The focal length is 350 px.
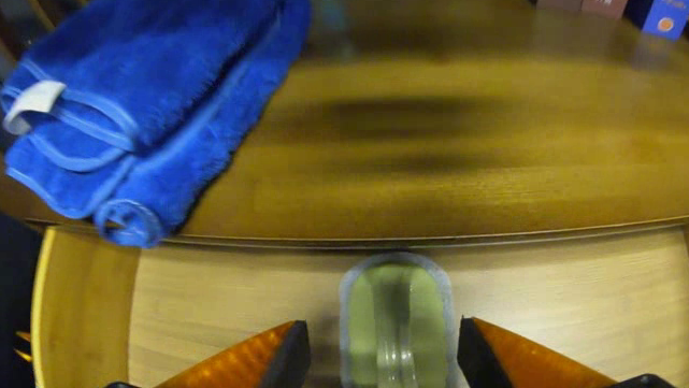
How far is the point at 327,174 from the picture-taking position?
0.148 meters

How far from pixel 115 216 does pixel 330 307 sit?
0.159m

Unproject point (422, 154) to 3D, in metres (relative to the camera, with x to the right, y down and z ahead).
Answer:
(0.033, -0.019, 0.144)

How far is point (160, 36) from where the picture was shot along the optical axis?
14.4cm

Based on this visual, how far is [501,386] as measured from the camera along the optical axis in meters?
0.086

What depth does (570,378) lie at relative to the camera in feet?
0.245

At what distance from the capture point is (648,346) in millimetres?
163

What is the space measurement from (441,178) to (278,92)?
104mm

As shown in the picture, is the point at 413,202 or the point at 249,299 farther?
the point at 249,299

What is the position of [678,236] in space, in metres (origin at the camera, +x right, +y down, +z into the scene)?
(0.276, 0.044, 0.191)

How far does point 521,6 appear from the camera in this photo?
0.632 ft

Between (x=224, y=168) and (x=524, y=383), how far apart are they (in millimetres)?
156

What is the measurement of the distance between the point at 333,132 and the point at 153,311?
0.244 metres

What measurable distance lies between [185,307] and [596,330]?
12.46 inches

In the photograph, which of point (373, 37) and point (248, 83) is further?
point (373, 37)

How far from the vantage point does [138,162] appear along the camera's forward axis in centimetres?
13.7

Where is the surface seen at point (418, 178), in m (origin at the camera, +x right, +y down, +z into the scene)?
(0.029, -0.007, 0.138)

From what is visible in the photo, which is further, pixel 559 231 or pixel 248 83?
pixel 248 83

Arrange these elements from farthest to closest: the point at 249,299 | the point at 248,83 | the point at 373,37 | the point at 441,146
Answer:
1. the point at 249,299
2. the point at 373,37
3. the point at 248,83
4. the point at 441,146

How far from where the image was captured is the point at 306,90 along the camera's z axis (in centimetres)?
17.8

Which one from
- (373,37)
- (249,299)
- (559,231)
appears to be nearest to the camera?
(559,231)

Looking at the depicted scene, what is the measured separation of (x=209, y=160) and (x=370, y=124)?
0.248 feet

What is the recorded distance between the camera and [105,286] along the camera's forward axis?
0.771 feet
